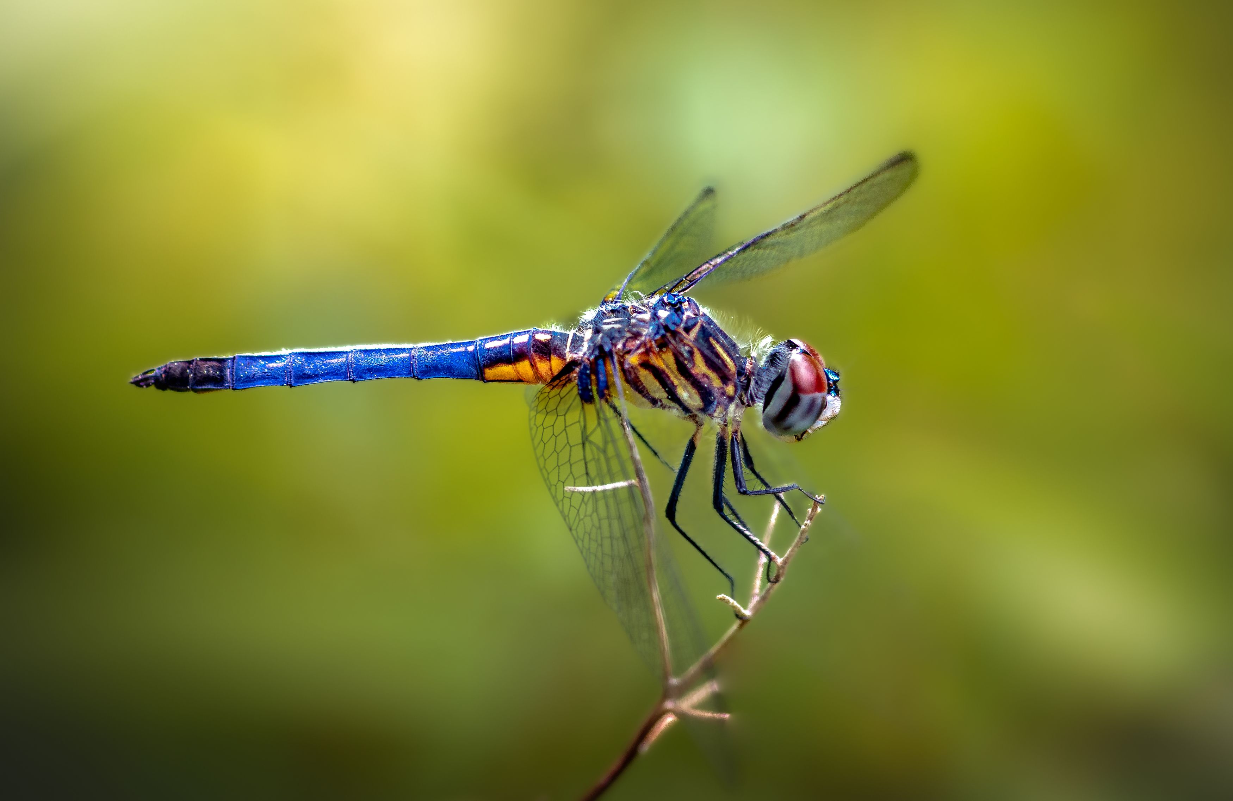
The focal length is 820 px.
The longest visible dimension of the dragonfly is 4.2 centimeters.
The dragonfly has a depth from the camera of 4.7 centimeters.
